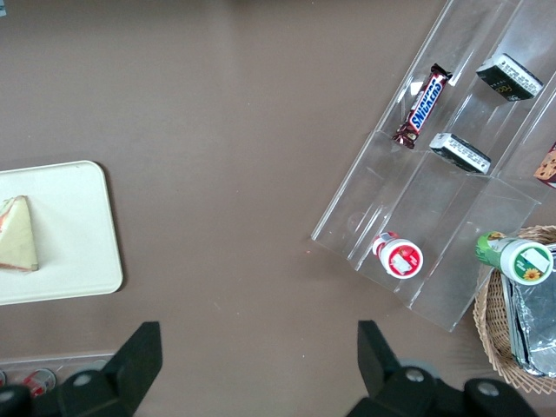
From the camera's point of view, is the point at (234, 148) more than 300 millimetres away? yes
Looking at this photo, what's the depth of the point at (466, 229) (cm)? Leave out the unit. 50.9
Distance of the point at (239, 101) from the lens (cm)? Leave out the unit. 60.1
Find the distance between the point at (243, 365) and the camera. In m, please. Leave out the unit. 0.650
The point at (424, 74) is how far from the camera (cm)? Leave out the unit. 57.3
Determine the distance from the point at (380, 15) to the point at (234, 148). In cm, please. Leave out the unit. 33.2
